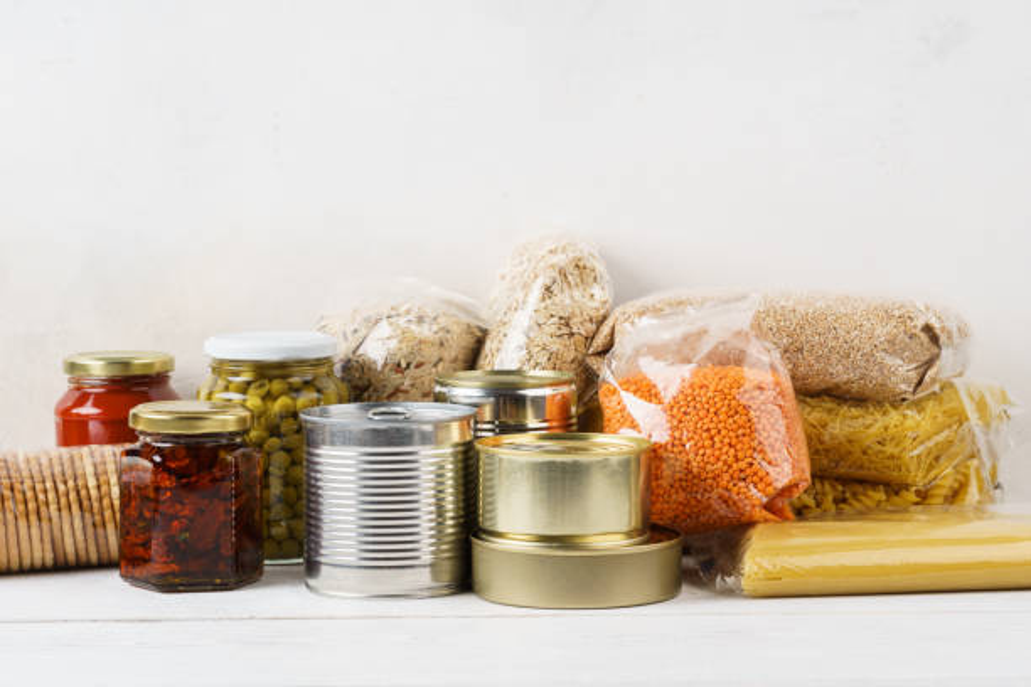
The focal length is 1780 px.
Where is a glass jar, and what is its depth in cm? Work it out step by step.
Location: (277, 416)
Edges: (268, 332), (290, 561)
Span in the image = √((290 − 268)² + (561 − 332)²) = 230 px
True span ≈ 11.3 cm
Depth = focal length × true span / span in the image = 1780 × 11.3 / 230 = 87.5 cm
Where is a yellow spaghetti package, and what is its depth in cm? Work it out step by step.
Location: (907, 435)
Edges: (809, 445), (1006, 425)
Span in the image = √((1006 − 809)² + (445 − 425)²) = 198 px
True span ≈ 10.1 cm
Depth = focal length × true span / span in the image = 1780 × 10.1 / 198 = 90.8 cm
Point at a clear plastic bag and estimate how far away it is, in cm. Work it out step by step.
Location: (833, 339)
Edges: (614, 312), (964, 356)
Span in the image = √((964 − 614)² + (356 − 312)²) = 353 px
True span ≈ 17.8 cm
Depth = focal length × true span / span in the image = 1780 × 17.8 / 353 = 89.8 cm
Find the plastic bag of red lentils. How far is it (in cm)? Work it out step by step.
Location: (708, 416)
Edges: (659, 317), (758, 521)
Span in the image = √((758 − 659)² + (521 − 317)²) = 227 px
True span ≈ 10.8 cm
Depth = focal length × true span / span in the image = 1780 × 10.8 / 227 = 84.7 cm
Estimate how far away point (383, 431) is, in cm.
80.0
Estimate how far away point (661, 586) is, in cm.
80.6
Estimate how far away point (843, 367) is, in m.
0.896
